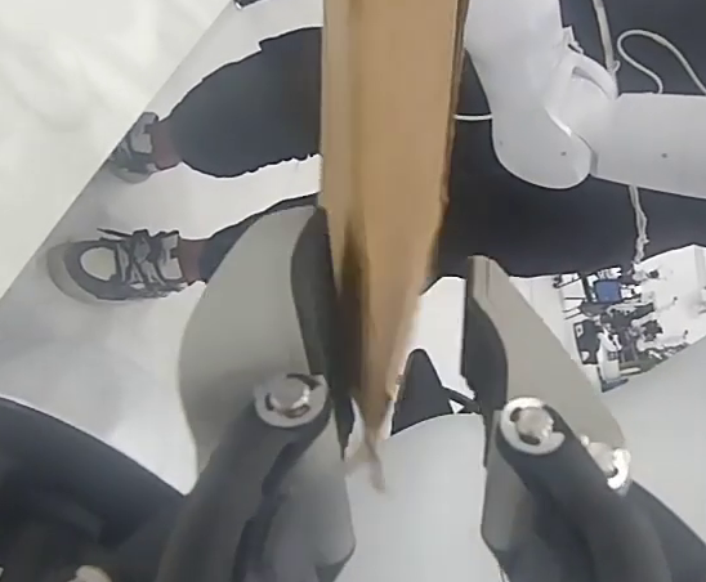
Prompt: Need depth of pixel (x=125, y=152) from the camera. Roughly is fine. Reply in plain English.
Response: It's roughly 128 centimetres from the lens.

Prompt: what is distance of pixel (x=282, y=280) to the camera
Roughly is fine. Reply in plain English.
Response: Looks like 11 centimetres.

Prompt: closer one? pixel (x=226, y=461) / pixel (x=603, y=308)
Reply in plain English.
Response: It looks like pixel (x=226, y=461) is nearer.

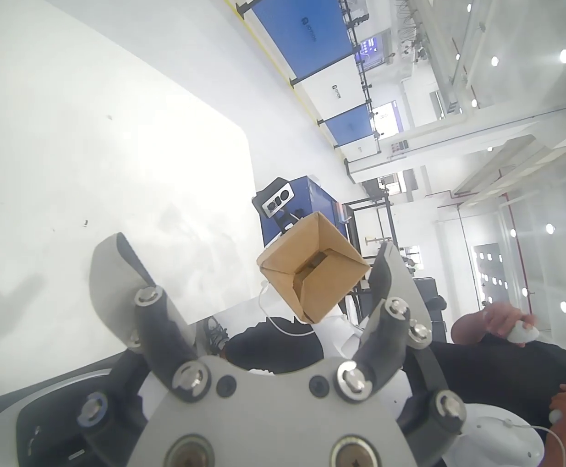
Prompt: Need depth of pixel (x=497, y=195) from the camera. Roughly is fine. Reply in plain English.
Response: It's roughly 587 centimetres from the lens.

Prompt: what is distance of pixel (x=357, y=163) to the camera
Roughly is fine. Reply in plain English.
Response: Looks like 620 centimetres.

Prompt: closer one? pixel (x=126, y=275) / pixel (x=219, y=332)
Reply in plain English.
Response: It looks like pixel (x=126, y=275) is nearer.

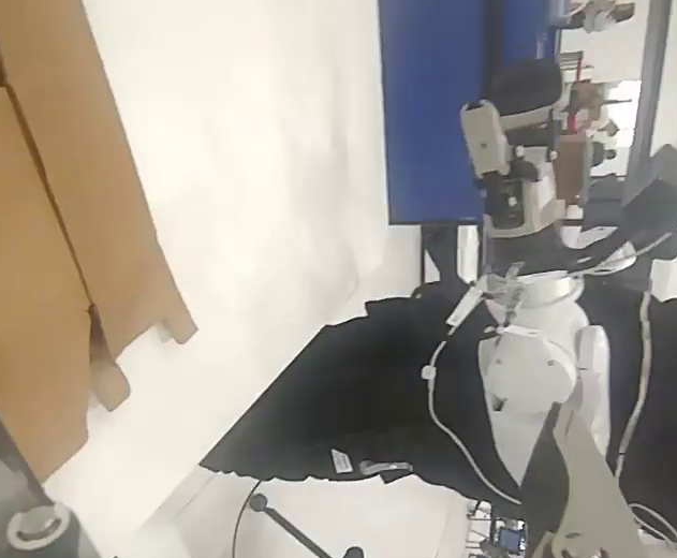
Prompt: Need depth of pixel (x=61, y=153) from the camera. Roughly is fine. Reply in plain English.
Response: It's roughly 20 centimetres from the lens.

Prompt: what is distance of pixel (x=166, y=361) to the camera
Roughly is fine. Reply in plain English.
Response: Looks like 28 centimetres.

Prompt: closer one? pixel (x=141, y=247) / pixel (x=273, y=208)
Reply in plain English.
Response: It looks like pixel (x=141, y=247) is nearer.

